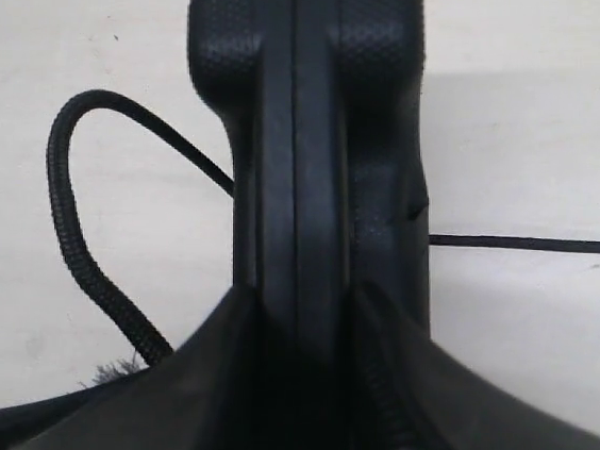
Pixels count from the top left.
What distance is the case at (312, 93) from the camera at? 11 centimetres.
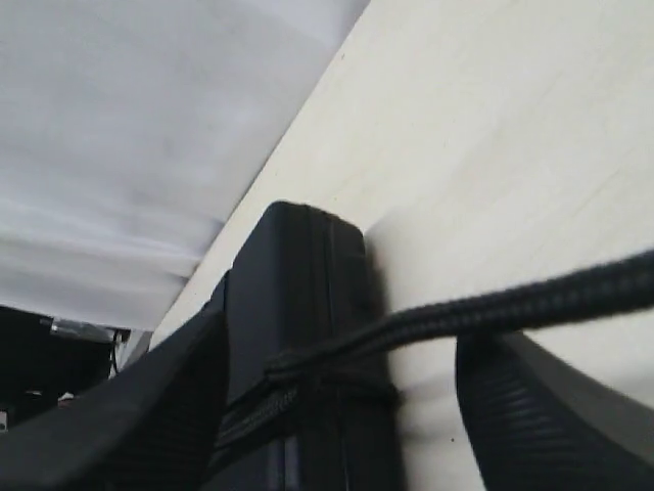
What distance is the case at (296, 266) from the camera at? 24 centimetres.
